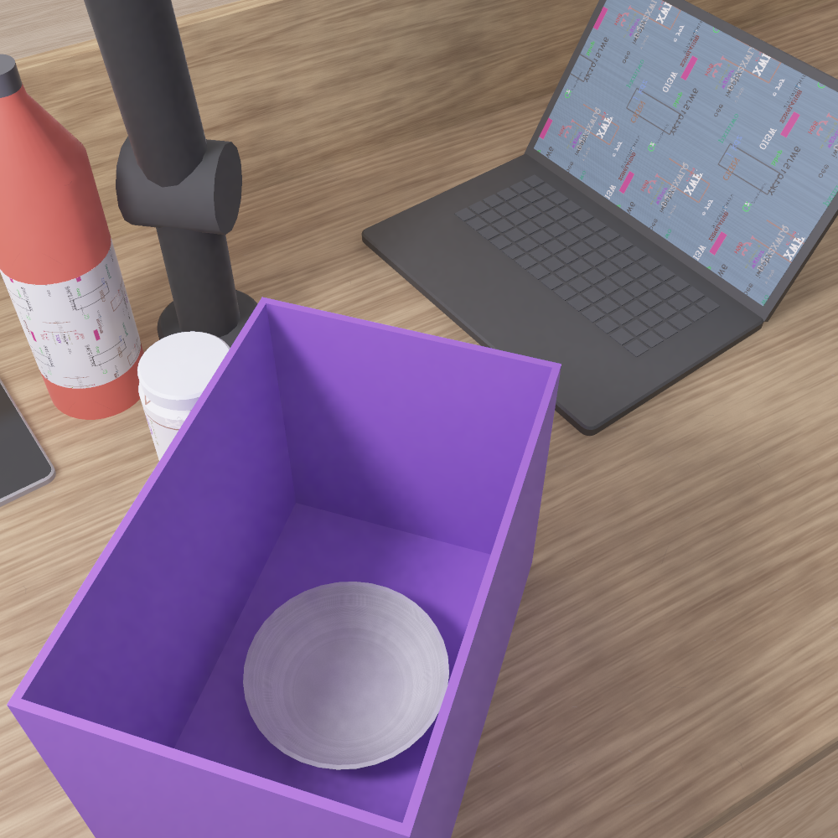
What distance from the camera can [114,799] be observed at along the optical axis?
21.44 inches

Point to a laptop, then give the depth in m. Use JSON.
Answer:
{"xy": [636, 209], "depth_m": 1.047}

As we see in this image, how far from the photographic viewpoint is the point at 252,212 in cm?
108.8

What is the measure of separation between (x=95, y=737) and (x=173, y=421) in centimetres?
28.4

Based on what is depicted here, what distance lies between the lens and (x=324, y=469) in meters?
0.79

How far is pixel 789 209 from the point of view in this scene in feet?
3.08

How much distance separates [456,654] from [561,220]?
503mm

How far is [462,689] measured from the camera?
51.7 centimetres

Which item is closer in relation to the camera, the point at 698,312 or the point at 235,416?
the point at 235,416

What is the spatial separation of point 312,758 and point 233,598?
13.4cm

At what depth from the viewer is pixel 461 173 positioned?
113.3 cm

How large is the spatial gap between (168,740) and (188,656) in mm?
58

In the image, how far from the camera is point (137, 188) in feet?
2.59

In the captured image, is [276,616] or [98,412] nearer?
[276,616]

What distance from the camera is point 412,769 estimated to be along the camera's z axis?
0.69 m

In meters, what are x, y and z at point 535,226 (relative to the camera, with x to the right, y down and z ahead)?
(0.119, -0.197, 1.052)

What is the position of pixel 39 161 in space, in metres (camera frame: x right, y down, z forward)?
(-0.265, -0.180, 0.718)

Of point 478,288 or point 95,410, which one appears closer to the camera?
point 95,410
